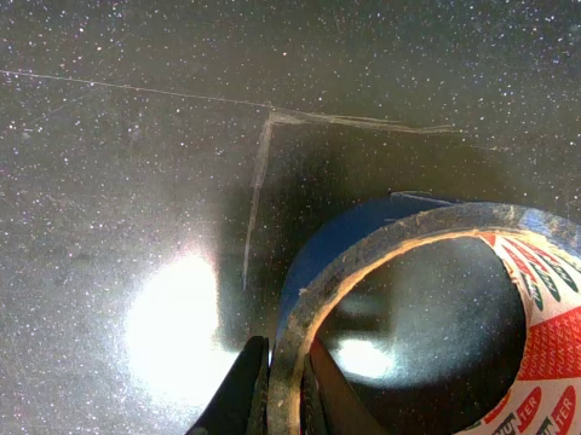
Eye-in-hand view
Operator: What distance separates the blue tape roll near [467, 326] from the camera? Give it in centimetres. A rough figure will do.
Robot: 13 centimetres.
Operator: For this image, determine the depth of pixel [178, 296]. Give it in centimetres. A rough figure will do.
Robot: 13 centimetres.
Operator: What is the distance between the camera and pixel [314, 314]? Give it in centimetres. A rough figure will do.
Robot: 8 centimetres.
